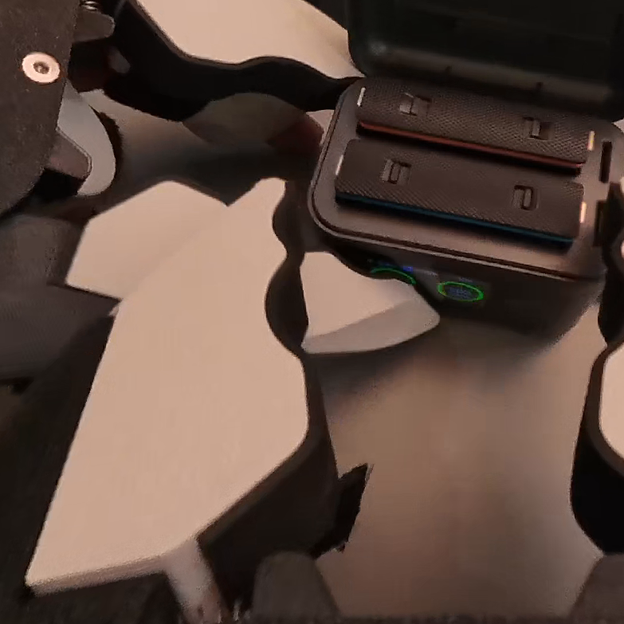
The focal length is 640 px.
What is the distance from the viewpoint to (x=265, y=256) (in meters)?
0.11

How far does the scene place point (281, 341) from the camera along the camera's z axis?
97 mm

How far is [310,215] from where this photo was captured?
0.498ft

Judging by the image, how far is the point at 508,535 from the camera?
0.551ft

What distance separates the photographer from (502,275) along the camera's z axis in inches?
5.65

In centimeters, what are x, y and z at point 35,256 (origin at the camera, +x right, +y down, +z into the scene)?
(-4.6, -1.1, 12.5)

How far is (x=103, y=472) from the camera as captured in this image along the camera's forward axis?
0.258 ft

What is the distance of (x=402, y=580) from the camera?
6.66 inches

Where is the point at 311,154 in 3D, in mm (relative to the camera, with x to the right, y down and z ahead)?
(1, -53, 212)

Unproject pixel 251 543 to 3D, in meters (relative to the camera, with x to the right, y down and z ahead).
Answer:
(-0.005, 0.023, 0.074)

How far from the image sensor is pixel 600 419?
7.2cm

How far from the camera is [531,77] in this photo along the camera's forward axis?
0.15m
